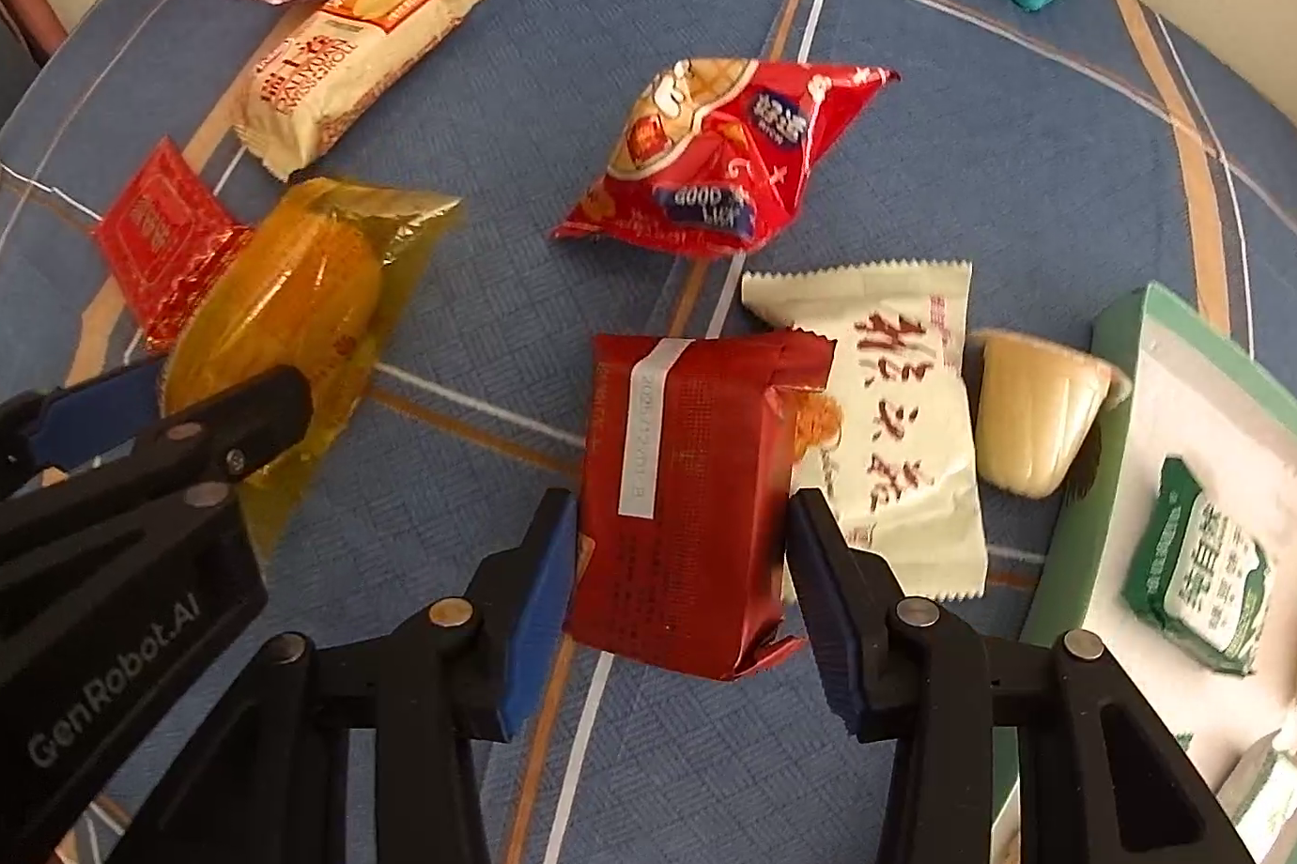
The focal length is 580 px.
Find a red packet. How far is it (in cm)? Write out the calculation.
Position in the image: (694, 424)
Edges: (582, 488), (784, 507)
Span in the image = sqrt((784 - 582)^2 + (507 - 488)^2) = 203 px
Actual span ≈ 4.0 cm
Distance = focal length * actual span / span in the image = 580 * 4.0 / 203 = 11.4 cm
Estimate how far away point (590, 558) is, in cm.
10.9
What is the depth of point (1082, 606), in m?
0.10
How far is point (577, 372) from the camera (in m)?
0.15
